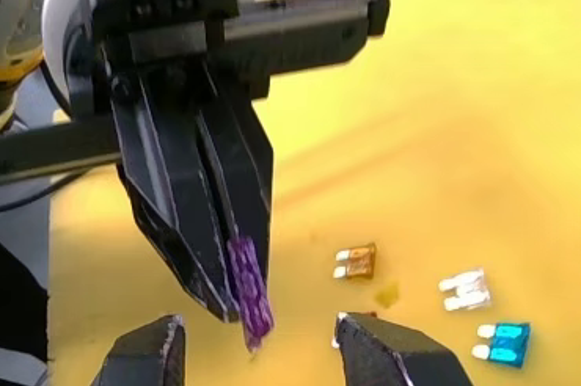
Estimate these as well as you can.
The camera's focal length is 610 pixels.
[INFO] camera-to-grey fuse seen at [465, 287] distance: 10.0 inches.
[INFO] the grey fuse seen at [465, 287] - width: 0.7 inches.
